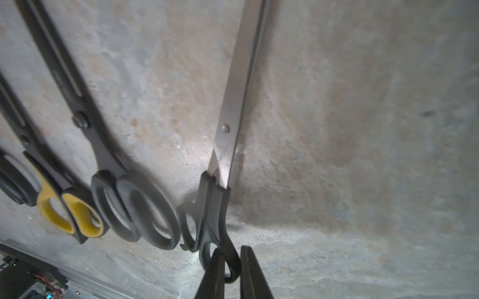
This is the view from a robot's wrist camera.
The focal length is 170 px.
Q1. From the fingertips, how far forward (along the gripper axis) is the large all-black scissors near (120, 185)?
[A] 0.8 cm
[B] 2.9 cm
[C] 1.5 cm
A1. B

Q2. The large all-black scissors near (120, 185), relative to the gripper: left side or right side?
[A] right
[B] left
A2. B

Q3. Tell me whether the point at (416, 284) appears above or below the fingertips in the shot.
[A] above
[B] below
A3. B

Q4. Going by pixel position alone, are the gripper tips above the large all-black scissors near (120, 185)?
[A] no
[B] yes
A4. A

